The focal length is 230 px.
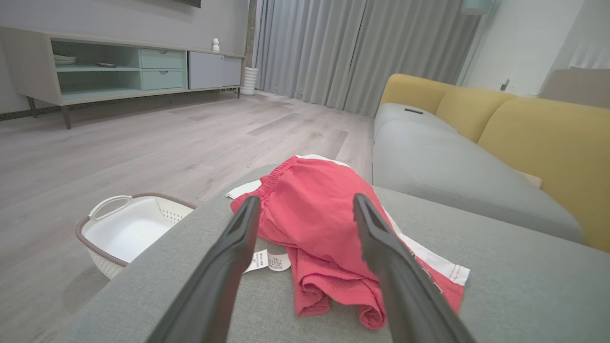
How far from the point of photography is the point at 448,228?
1.283ft

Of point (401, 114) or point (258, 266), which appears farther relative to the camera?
point (401, 114)

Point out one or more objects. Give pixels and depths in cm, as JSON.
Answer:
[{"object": "ottoman", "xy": [501, 285], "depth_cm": 28.5}, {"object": "garment", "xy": [314, 209], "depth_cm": 26.1}]

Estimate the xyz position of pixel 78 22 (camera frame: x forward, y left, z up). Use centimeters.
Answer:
(143.1, 150.1, 106.0)

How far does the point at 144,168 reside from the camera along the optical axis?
110.6cm

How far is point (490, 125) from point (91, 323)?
191.5cm

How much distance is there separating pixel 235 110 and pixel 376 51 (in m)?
2.346

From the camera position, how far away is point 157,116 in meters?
1.821

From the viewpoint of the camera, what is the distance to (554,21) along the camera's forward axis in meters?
1.503

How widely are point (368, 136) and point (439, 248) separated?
91.24 inches

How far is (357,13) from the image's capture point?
3269 mm

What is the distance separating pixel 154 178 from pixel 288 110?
212.2 cm

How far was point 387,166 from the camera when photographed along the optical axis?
940mm

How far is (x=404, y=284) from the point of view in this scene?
0.064 meters

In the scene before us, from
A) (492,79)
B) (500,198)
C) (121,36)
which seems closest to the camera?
(500,198)

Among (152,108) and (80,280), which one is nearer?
(80,280)

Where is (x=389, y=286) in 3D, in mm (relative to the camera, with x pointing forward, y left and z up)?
(68, -25, -31)

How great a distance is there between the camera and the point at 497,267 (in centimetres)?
31.6
